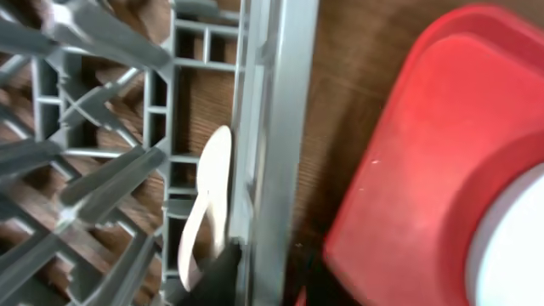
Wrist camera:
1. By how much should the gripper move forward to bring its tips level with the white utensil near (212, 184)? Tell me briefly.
The approach-axis offset between the TCP and the white utensil near (212, 184) is 3.5 centimetres.
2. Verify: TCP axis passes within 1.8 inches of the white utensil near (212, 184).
yep
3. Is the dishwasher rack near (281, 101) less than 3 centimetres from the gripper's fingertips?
nope
